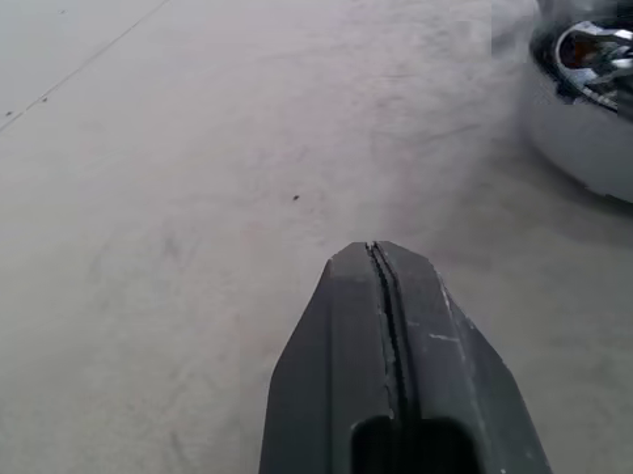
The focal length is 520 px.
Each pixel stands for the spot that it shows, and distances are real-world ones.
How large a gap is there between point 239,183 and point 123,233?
0.040 metres

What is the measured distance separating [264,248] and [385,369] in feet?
0.306

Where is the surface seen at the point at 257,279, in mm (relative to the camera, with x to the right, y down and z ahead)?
(-16, 12, 143)

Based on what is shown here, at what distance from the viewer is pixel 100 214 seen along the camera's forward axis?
6.75 inches

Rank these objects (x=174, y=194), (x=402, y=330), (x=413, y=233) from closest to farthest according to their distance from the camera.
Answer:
(x=402, y=330) → (x=413, y=233) → (x=174, y=194)

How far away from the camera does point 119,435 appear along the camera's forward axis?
11.6cm

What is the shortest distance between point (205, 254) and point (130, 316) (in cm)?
2.7

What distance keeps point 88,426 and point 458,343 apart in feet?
0.307

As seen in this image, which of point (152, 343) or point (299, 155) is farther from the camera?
point (299, 155)

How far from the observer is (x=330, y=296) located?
0.243ft

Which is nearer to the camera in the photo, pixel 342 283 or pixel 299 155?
pixel 342 283

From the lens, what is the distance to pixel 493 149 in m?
0.166

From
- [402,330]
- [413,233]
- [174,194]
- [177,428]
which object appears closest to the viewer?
[402,330]

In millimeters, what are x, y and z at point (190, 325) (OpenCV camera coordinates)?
(-33, 23, 136)

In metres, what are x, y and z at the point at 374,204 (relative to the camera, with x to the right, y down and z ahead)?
(0.017, -0.010, 0.151)

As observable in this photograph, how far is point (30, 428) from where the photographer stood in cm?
12.0

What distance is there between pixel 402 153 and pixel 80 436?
120 mm

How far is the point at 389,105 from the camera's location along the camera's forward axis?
0.188 meters

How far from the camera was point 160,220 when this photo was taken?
0.544 ft

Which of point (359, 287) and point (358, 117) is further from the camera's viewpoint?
point (358, 117)

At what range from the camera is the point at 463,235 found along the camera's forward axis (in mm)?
141

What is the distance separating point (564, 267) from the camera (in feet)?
0.428

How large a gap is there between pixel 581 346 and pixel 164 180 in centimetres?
13.8
